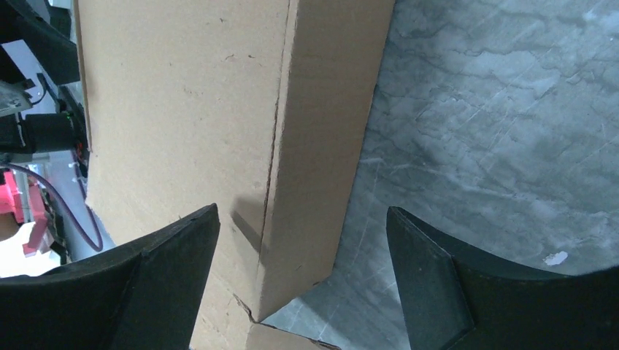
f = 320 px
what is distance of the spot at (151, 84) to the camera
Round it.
19 centimeters
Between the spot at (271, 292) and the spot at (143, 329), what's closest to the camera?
the spot at (143, 329)
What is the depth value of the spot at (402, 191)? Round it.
16 centimeters
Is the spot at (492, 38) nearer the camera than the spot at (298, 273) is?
yes
